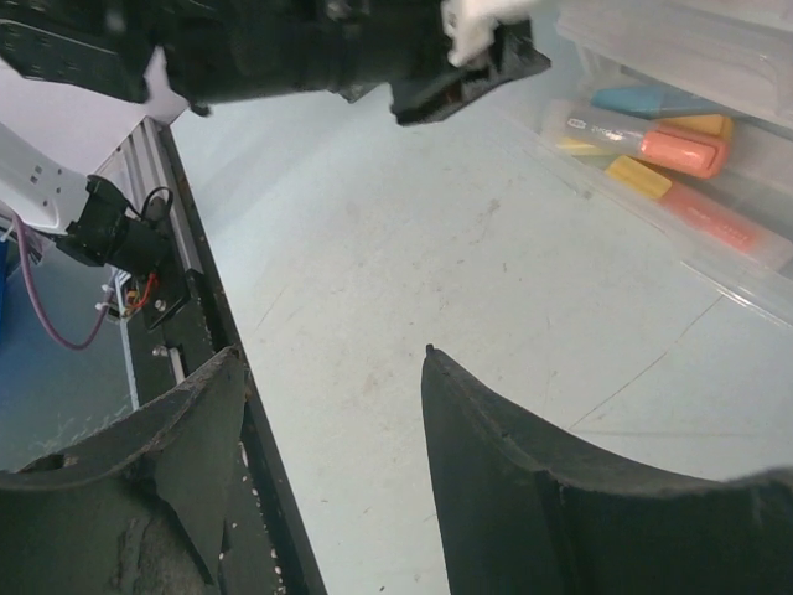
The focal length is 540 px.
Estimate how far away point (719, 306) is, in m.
0.313
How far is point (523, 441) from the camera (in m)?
0.084
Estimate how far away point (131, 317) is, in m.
0.665
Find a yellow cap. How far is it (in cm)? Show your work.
Location: (627, 170)
Endpoints: (612, 162), (666, 192)
Size in the image = sqrt((666 - 612)^2 + (192 - 162)^2) = 62 px
Real size ≈ 4.0 cm
Depth = focal length * real size / size in the image = 540 * 4.0 / 62 = 34.8 cm
